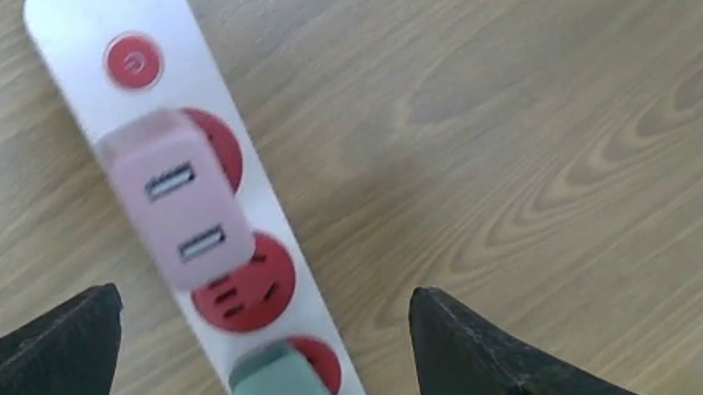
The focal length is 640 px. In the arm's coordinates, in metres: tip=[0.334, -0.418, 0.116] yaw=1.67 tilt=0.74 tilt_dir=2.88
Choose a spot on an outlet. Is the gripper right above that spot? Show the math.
Outlet: pixel (246, 300)
Going straight down, the gripper lands at: (244, 275)
Error right in the picture: about 0.012 m
Error up in the picture: about -0.023 m
Picture right, in the arm's axes = (cos(yaw), sin(yaw)) = (cos(1.67), sin(1.67)) = (-0.099, 0.995)
Picture up, in the arm's axes = (-sin(yaw), cos(yaw)) = (-0.995, -0.099)
Move = error right * picture right + error up * picture up = 0.012 * (-0.099, 0.995) + (-0.023) * (-0.995, -0.099) = (0.022, 0.014) m
Target = tip + move = (0.334, -0.418) + (0.022, 0.014) = (0.356, -0.404) m
Length of the move = sqrt(0.022^2 + 0.014^2) = 0.026 m
Lined up (within 0.02 m)? 0.026 >= 0.02, so no
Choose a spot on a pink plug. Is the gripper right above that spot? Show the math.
Pink plug: pixel (159, 161)
Going straight down, the gripper lands at: (244, 275)
Error right in the picture: about -0.020 m
Error up in the picture: about 0.031 m
Picture right, in the arm's axes = (cos(yaw), sin(yaw)) = (cos(1.67), sin(1.67)) = (-0.099, 0.995)
Picture up, in the arm's axes = (-sin(yaw), cos(yaw)) = (-0.995, -0.099)
Move = error right * picture right + error up * picture up = -0.020 * (-0.099, 0.995) + 0.031 * (-0.995, -0.099) = (-0.029, -0.023) m
Target = tip + move = (0.334, -0.418) + (-0.029, -0.023) = (0.305, -0.441) m
Length of the move = sqrt((-0.029)^2 + (-0.023)^2) = 0.037 m
Lined up (within 0.02 m)? 0.037 >= 0.02, so no
